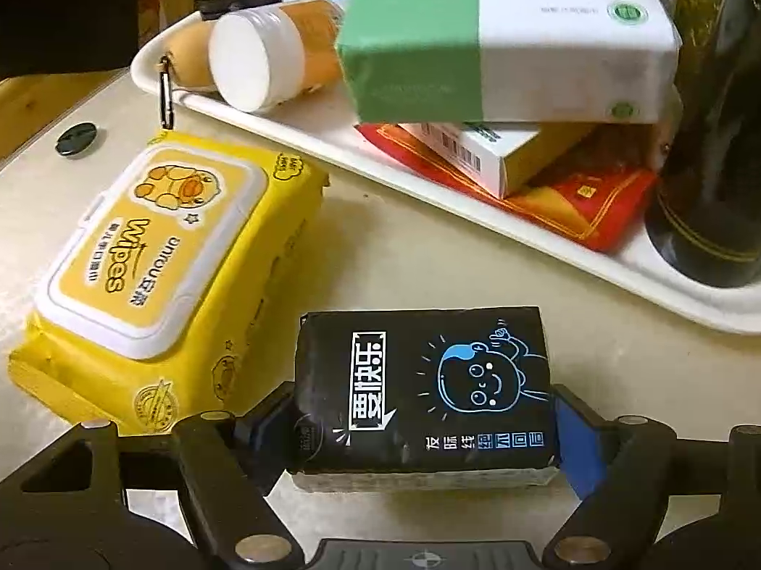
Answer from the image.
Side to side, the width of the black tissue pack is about 6.1 centimetres.
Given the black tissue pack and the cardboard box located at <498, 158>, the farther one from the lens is the cardboard box.
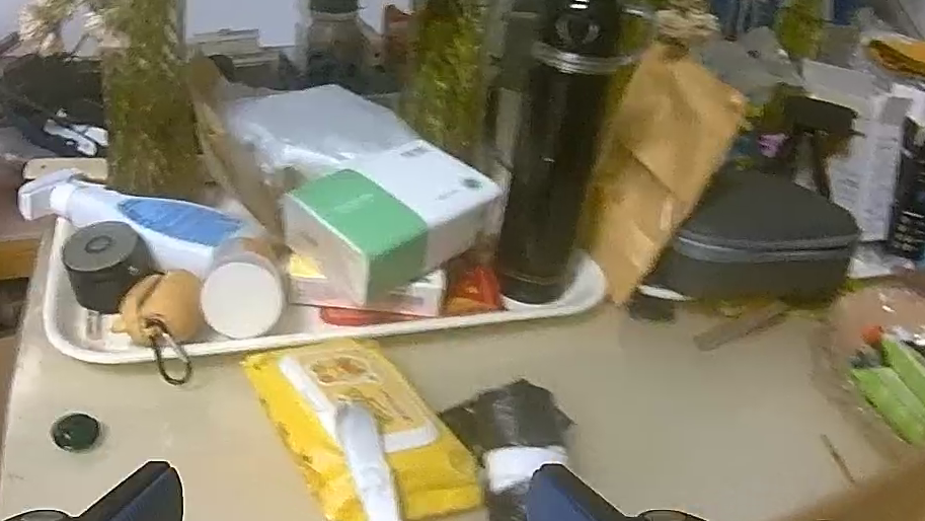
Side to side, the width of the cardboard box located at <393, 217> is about 9.5 centimetres.
